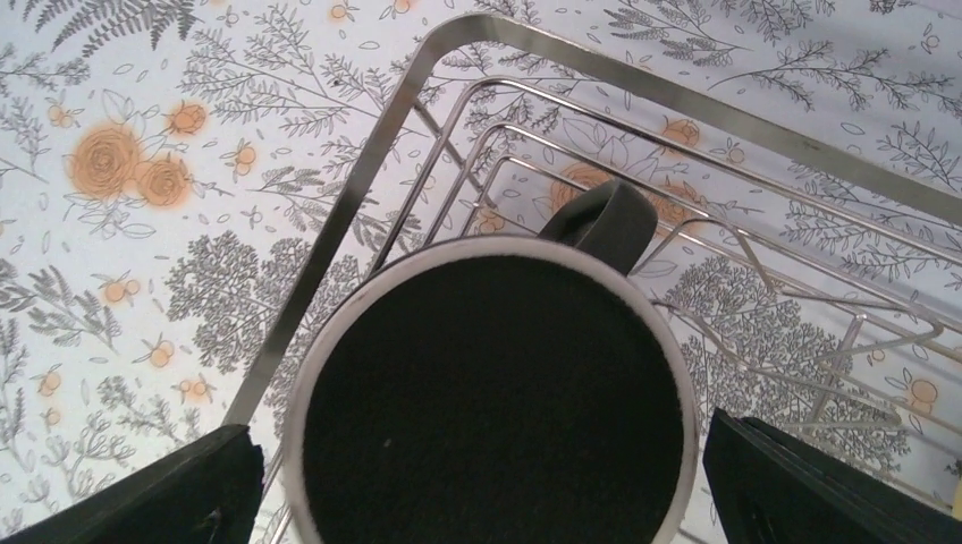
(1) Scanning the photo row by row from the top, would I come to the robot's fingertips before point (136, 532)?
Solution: yes
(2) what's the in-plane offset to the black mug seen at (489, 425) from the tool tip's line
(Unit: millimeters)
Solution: left: 1, up: 4
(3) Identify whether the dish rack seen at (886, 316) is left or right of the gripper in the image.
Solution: right
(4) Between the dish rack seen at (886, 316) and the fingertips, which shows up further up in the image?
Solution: the dish rack seen at (886, 316)
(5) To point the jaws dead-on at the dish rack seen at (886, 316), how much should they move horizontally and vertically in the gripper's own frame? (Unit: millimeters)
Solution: right: 186, down: 44
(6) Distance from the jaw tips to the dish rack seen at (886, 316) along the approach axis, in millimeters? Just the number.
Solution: 132
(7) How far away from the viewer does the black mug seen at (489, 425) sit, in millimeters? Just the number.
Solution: 95
